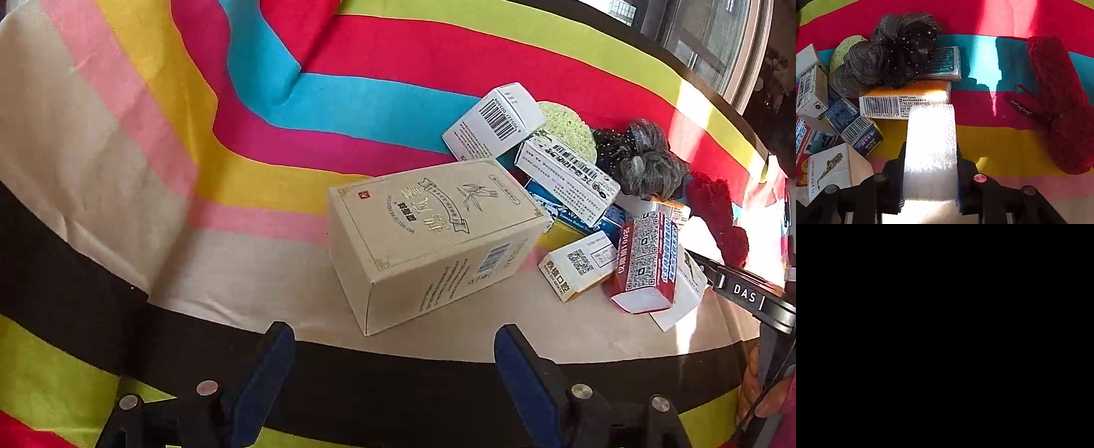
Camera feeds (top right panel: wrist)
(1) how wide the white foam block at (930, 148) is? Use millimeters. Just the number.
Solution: 30
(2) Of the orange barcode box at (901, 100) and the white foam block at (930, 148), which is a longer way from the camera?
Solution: orange barcode box
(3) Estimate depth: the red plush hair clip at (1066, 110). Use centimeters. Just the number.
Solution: 8.8
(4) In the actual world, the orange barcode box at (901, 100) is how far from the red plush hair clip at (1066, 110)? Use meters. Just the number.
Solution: 0.126
